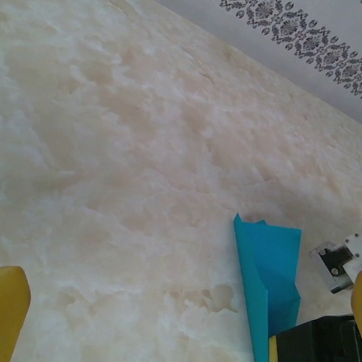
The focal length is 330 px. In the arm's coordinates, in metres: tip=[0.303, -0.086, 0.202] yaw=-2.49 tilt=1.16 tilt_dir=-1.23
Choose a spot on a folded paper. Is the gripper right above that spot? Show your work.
Folded paper: pixel (276, 263)
Going straight down, the gripper lands at: (34, 343)
Error right in the picture: about 0.237 m
Error up in the picture: about 0.096 m
Picture right, in the arm's axes = (cos(yaw), sin(yaw)) = (cos(-2.49), sin(-2.49)) = (-0.795, -0.606)
Picture up, in the arm's axes = (-sin(yaw), cos(yaw)) = (0.606, -0.795)
Move = error right * picture right + error up * picture up = 0.237 * (-0.795, -0.606) + 0.096 * (0.606, -0.795) = (-0.130, -0.220) m
Goal = tip + move = (0.303, -0.086) + (-0.130, -0.220) = (0.173, -0.306) m
Distance to move = sqrt((-0.130)^2 + (-0.220)^2) = 0.256 m
Lined up (within 0.02 m)? 0.256 >= 0.02, so no
